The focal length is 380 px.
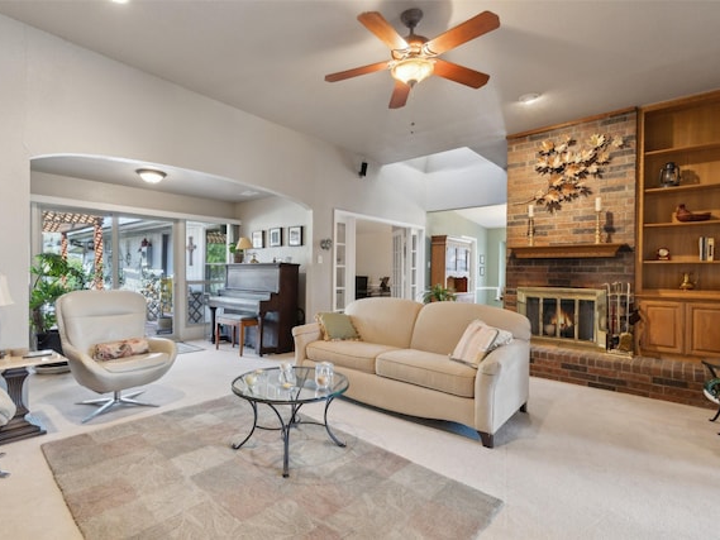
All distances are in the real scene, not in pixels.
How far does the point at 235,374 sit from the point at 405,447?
236 cm

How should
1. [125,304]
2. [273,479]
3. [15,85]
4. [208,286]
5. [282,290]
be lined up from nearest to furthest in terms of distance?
1. [273,479]
2. [15,85]
3. [125,304]
4. [282,290]
5. [208,286]

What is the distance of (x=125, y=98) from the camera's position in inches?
131

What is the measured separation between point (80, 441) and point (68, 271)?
3048mm

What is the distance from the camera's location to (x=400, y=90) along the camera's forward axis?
114 inches

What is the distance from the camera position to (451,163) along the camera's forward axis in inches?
276

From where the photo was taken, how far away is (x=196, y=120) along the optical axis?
3853 mm

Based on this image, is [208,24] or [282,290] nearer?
[208,24]

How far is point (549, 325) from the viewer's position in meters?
4.77

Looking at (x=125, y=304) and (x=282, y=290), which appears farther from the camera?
(x=282, y=290)

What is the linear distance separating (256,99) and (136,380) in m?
2.97

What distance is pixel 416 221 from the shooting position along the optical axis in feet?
23.4

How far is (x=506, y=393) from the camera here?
9.18 feet

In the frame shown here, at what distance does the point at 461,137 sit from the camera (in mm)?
4987

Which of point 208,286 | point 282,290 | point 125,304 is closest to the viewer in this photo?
point 125,304

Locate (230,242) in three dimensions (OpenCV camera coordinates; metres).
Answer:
(-2.43, -0.52, 6.98)

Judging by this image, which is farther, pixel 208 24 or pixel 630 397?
pixel 630 397

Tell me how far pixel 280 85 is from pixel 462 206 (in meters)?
4.22

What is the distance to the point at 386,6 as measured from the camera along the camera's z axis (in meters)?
2.59

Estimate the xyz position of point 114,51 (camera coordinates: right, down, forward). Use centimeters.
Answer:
(-207, -184, 310)

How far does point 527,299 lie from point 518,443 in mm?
2601

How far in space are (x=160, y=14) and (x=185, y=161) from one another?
1370 mm

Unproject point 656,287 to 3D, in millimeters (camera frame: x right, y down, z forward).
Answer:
(3298, 198, 4363)
